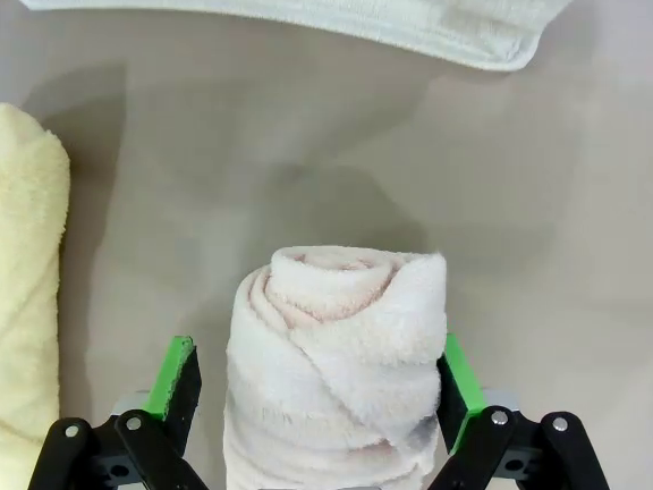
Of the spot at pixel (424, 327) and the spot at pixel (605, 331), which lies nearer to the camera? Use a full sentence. Weighing the spot at pixel (424, 327) against the spot at pixel (605, 331) for camera distance, the nearer is the spot at pixel (424, 327).
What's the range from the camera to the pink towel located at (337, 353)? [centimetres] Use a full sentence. Judging by eye, the pink towel located at (337, 353) is 9.9 cm from the camera.
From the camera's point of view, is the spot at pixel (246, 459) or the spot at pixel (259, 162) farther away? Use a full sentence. When the spot at pixel (259, 162) and the spot at pixel (246, 459) are compared by camera distance, the farther is the spot at pixel (259, 162).
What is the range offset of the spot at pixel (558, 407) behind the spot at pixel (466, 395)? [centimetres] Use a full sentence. The spot at pixel (558, 407) is more remote from the camera than the spot at pixel (466, 395) by 7.4 cm.
